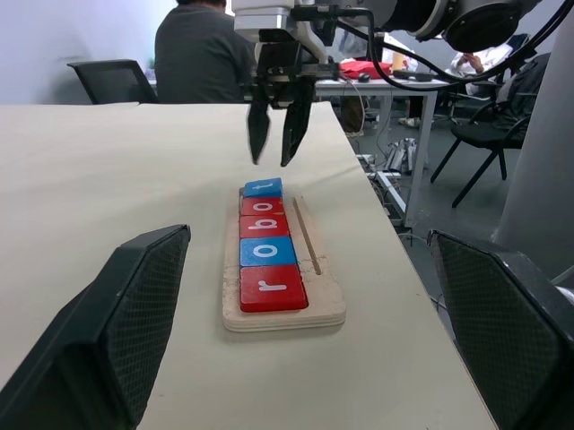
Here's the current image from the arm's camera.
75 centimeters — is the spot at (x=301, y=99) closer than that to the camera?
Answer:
yes
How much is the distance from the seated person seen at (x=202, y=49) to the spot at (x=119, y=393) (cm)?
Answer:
Best guess: 104.6 centimeters.
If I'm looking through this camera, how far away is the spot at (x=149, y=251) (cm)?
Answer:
That's 7.6 centimeters.
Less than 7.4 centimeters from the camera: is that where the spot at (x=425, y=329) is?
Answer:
no
